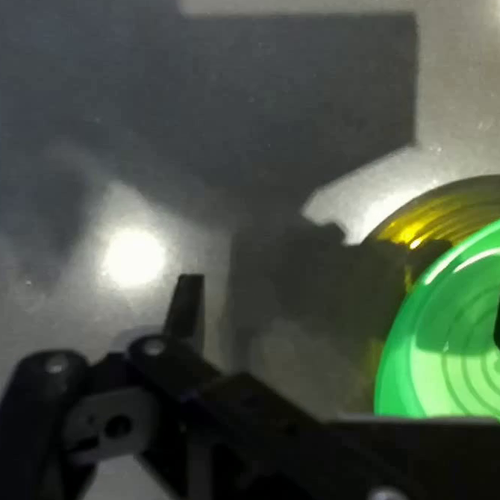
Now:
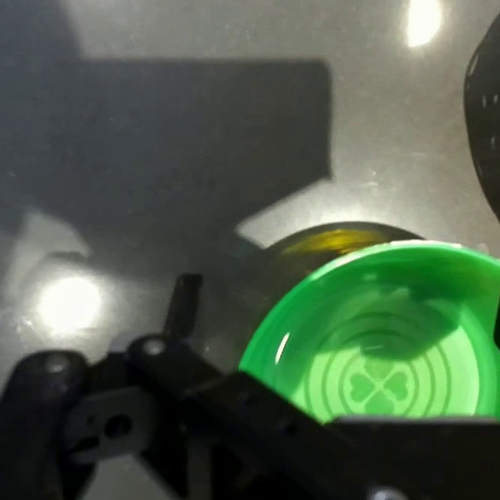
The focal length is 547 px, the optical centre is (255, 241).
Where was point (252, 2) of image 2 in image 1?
out of view
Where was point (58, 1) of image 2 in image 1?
out of view
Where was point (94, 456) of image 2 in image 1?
on the gripper
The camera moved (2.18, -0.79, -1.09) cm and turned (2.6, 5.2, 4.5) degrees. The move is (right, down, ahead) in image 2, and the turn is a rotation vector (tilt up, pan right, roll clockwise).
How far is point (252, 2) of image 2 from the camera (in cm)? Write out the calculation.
Same point in image 1: out of view, so can't triangulate
Estimated depth ≈ 21.5 cm
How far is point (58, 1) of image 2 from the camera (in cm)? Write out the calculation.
Same point in image 1: out of view, so can't triangulate
Estimated depth ≈ 21.3 cm
